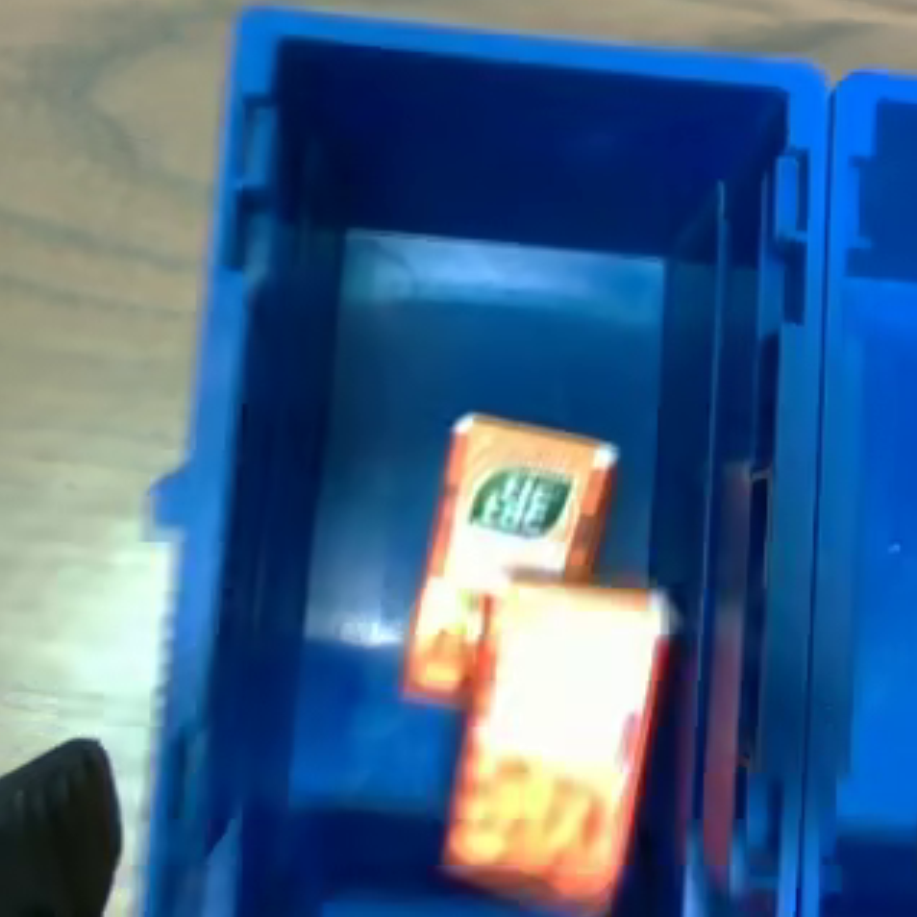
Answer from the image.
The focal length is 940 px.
A ruler laid along the orange box at (572, 647) would read about six centimetres.
The physical width of the orange box at (572, 647) comes out to three centimetres.
The depth at the orange box at (572, 647) is seventeen centimetres.
